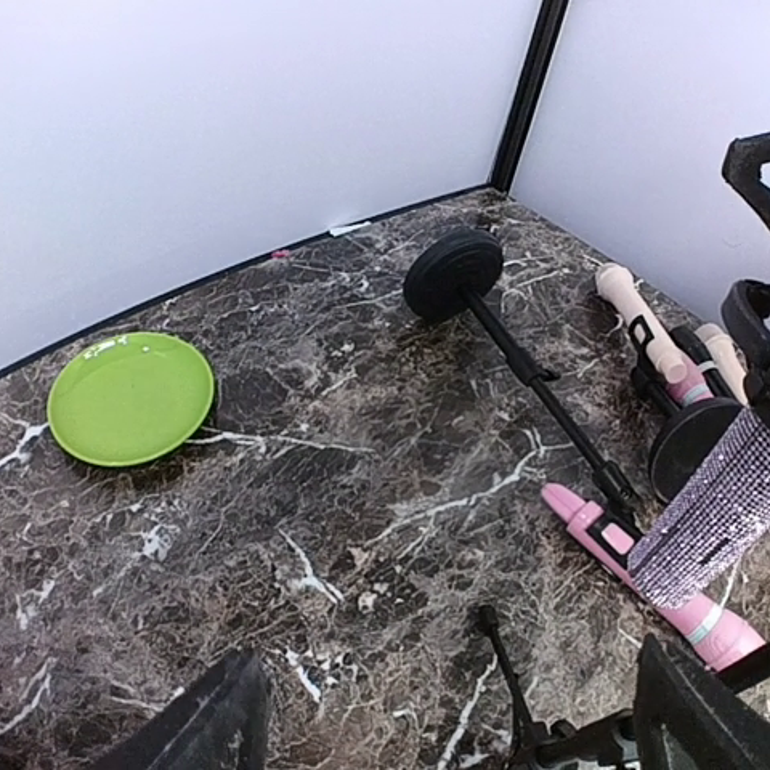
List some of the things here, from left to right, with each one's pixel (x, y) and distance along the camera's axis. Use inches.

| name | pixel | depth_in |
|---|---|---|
| green plate | [127, 398] | 16.6 |
| black microphone stand | [454, 275] | 20.8 |
| pink microphone | [716, 634] | 13.7 |

